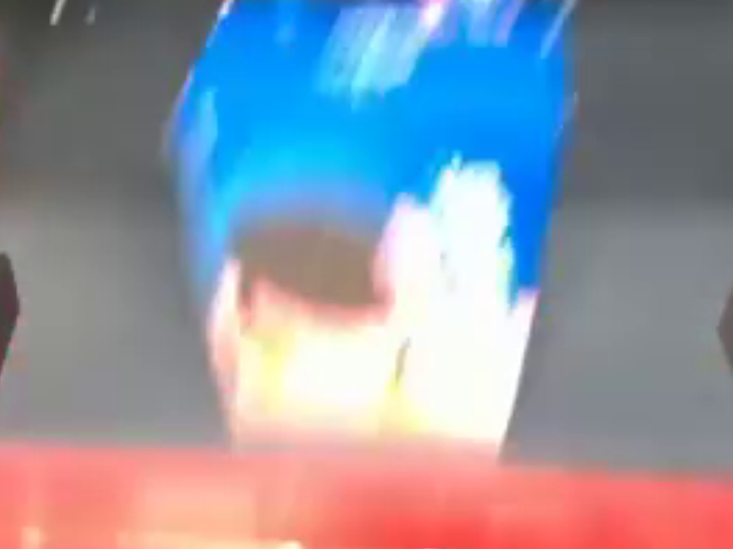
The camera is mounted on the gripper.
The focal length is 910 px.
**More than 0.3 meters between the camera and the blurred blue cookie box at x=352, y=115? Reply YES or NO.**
NO

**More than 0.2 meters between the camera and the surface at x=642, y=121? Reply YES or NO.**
YES

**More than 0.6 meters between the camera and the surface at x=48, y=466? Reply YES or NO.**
NO

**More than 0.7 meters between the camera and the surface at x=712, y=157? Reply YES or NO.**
NO

